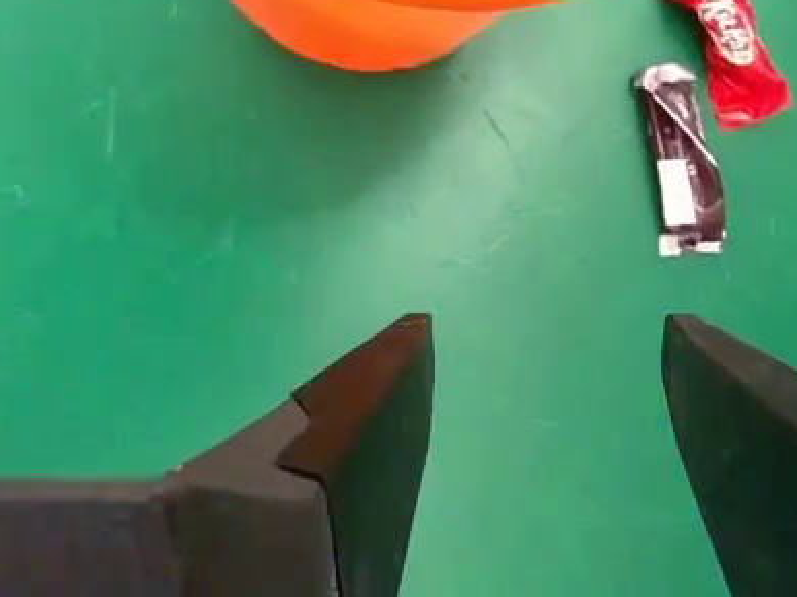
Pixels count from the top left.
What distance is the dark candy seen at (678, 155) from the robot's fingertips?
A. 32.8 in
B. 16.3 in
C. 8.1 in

C.

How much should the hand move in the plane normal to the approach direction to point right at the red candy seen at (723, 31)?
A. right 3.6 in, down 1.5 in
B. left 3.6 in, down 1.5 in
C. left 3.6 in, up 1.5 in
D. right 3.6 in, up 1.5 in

D.

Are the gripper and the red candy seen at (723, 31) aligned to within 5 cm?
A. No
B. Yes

A.

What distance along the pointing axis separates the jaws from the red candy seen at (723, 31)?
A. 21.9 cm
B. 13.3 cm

A.

